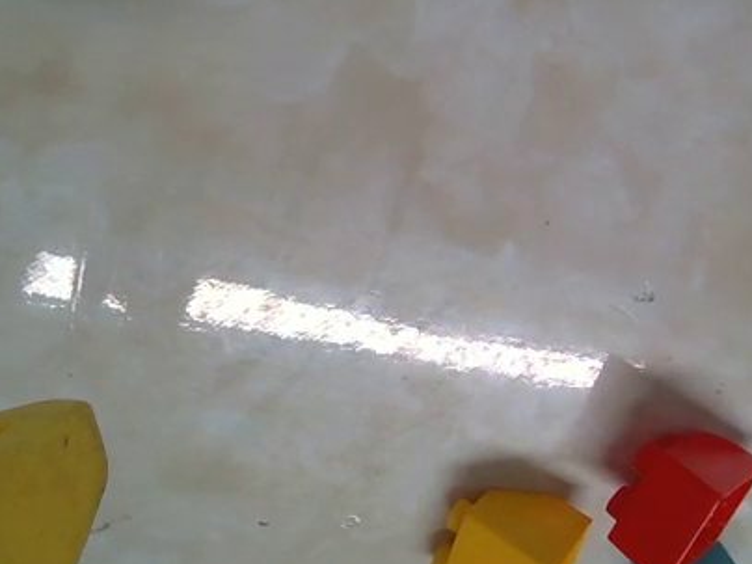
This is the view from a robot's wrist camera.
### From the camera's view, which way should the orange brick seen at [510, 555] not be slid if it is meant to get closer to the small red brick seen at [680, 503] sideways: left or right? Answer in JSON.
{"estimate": "left"}

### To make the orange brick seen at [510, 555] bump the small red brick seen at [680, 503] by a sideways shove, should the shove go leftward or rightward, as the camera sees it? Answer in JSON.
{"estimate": "rightward"}

